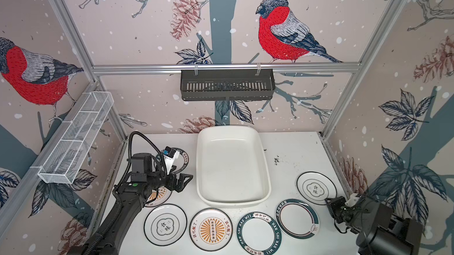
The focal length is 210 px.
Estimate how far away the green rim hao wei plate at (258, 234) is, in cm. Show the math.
Physical size ≈ 18.2 cm
Edges: (236, 234), (281, 234)
Apparent size = 281 − 236 = 45 px
Distance from the camera = focal length × physical size / apparent size = 210 × 18.2 / 45 = 84.9 cm
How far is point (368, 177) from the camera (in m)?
0.943
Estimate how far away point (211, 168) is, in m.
1.069
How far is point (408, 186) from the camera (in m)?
0.718
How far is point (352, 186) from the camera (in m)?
1.037
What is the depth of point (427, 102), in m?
0.643
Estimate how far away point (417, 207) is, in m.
0.689
